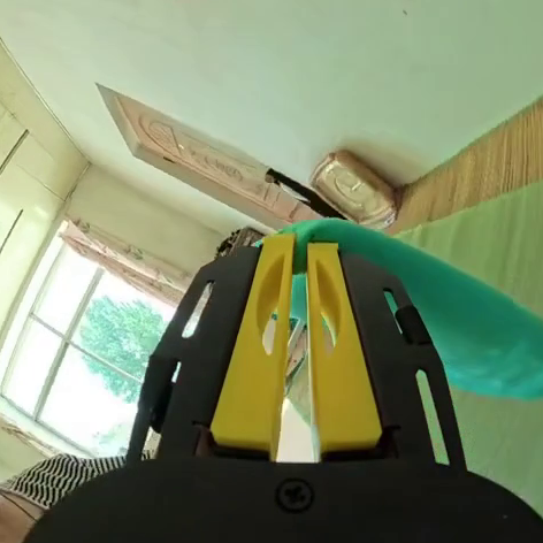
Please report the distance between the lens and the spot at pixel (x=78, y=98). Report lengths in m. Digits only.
1.99
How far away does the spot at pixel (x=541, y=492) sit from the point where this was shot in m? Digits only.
0.28
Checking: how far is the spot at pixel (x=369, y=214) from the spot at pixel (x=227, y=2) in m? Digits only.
1.07
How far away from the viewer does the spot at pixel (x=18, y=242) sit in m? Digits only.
3.07
